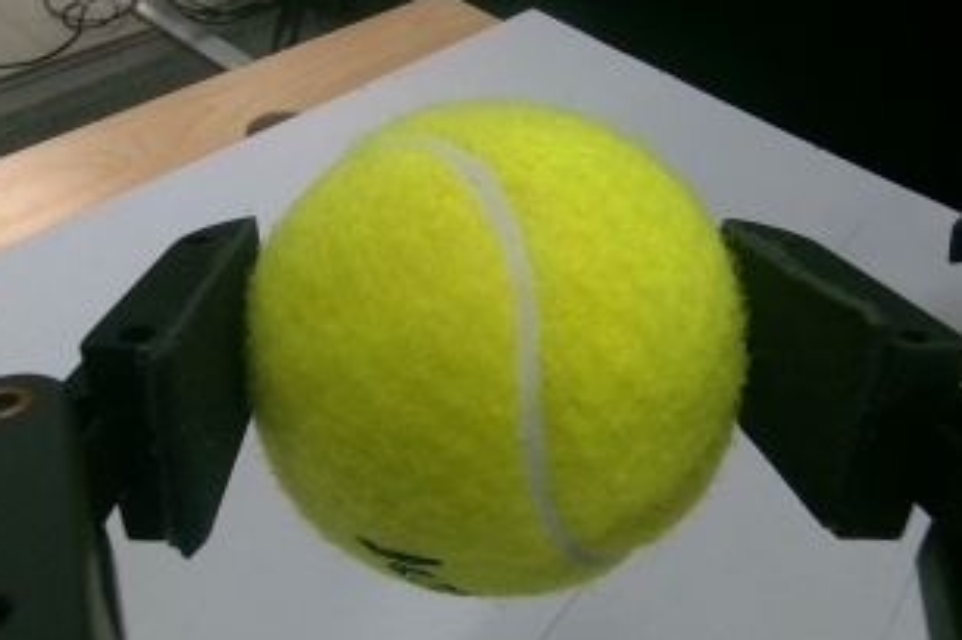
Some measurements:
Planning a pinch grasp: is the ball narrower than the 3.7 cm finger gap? no
